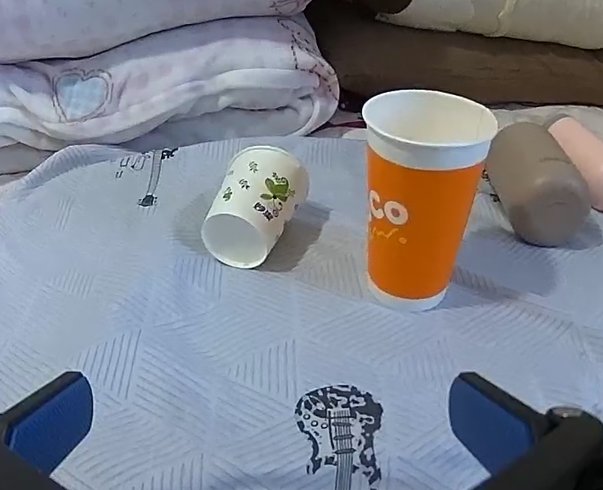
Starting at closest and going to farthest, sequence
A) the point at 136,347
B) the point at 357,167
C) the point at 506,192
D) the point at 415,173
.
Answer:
the point at 415,173 < the point at 136,347 < the point at 506,192 < the point at 357,167

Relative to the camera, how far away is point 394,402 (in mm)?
318

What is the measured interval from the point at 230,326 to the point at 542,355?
212 mm

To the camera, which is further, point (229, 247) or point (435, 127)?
point (229, 247)

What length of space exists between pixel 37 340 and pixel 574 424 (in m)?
0.342

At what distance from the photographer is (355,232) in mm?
456

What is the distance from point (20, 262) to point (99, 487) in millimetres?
228

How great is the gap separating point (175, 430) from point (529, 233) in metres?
0.313

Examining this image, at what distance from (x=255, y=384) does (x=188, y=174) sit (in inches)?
10.15

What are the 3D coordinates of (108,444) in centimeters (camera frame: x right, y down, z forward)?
(-10.5, 11.1, 28.1)

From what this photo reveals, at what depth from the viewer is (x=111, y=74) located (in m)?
0.540

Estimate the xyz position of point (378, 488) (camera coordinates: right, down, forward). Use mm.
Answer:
(42, 127, 272)

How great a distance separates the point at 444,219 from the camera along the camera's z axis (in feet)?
1.098

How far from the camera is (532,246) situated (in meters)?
0.443

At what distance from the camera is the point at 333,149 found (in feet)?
1.824

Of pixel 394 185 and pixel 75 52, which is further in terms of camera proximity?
pixel 75 52

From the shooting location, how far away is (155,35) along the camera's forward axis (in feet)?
1.794

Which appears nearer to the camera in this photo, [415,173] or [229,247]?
[415,173]

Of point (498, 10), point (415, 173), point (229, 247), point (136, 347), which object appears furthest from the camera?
point (498, 10)

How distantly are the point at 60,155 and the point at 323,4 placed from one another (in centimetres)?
43.4

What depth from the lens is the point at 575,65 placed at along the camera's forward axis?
0.719 metres

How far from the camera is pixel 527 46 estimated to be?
2.326 feet

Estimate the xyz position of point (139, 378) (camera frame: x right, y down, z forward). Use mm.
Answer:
(-97, 81, 321)
